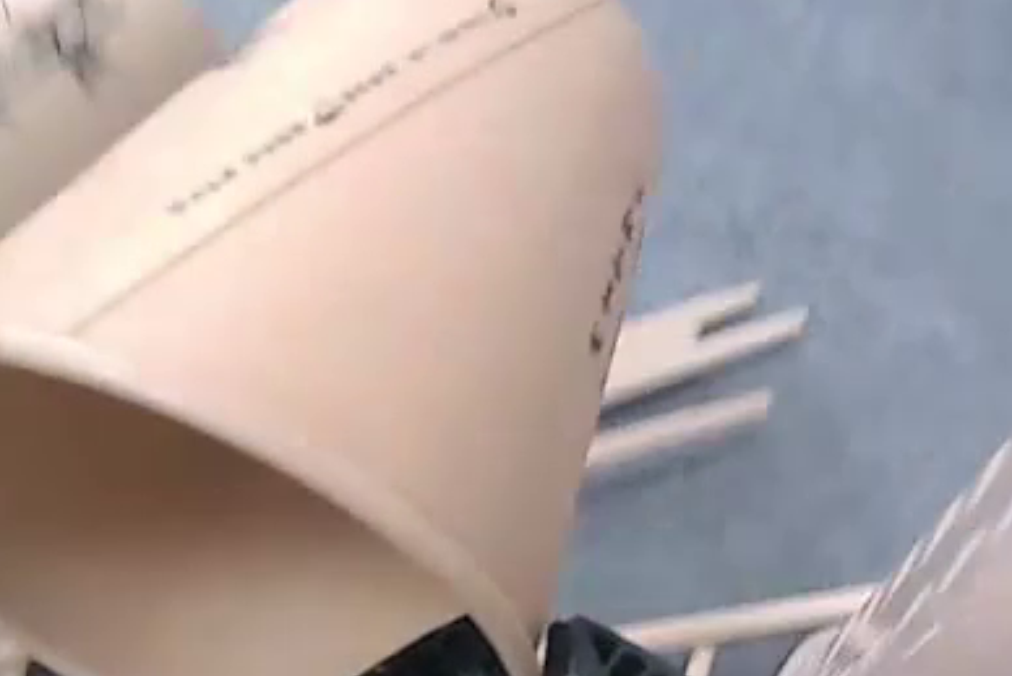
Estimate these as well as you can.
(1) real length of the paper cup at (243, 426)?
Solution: Approximately 10.6 centimeters.
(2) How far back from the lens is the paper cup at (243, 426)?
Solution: Approximately 9.4 centimeters.
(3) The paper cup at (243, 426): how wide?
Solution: Approximately 6.7 centimeters.
